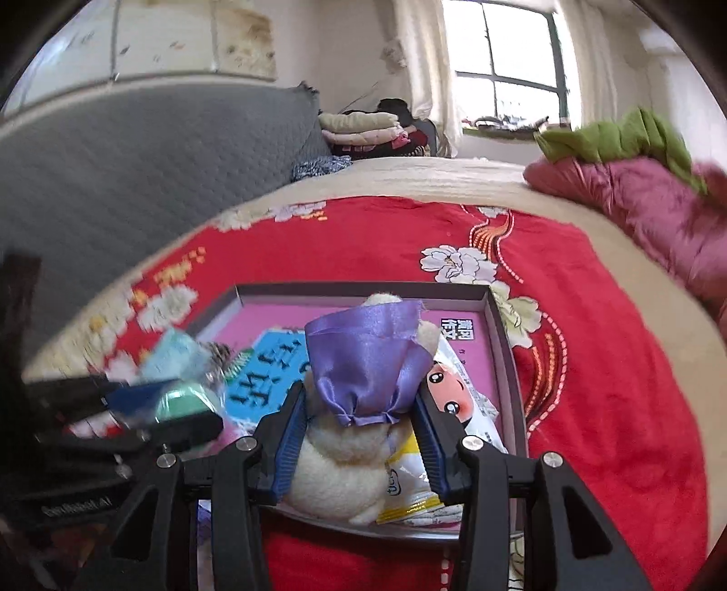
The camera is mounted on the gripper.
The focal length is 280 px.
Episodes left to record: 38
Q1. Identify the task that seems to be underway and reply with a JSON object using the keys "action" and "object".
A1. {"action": "picking up or putting down with the gripper", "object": "soft toy"}

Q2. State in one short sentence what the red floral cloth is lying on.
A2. The red floral cloth is lying on a bed.

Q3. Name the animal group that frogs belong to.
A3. Frogs are amphibians.

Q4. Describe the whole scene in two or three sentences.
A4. A black gripper holds a pale plush toy with a shiny purple ribbon at a shallow box containing colorful packets. The box sits on a red floral cloth spread over a bed with a grey padded headboard. Folded fabrics, a bright window with pale curtains, and pink and green bedding are visible in the background.

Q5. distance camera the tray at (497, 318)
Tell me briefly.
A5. Looks like 21.9cm.

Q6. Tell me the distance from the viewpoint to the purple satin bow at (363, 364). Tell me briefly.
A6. About 9.6cm.

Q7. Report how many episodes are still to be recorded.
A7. There are 38 episodes left to record.

